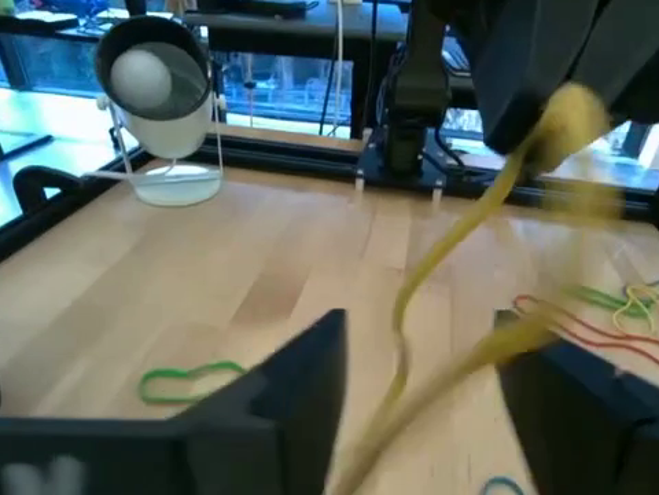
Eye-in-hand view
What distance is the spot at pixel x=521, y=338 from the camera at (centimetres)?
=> ~8.5 centimeters.
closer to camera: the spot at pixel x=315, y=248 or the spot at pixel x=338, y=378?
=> The spot at pixel x=338, y=378.
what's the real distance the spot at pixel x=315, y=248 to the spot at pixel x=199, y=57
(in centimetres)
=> ~24.0 centimeters.
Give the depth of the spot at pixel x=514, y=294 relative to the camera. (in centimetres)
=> ~43.2 centimeters.
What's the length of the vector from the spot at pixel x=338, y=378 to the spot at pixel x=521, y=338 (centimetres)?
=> ~3.8 centimeters.
